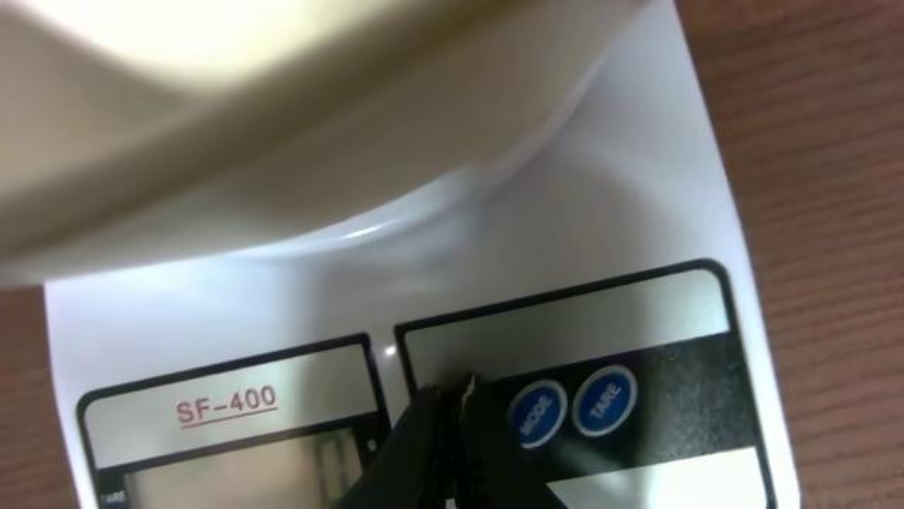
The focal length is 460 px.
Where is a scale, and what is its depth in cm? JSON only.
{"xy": [246, 361], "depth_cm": 9.7}
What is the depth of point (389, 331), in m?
0.094
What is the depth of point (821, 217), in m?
0.107
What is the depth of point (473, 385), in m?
0.093
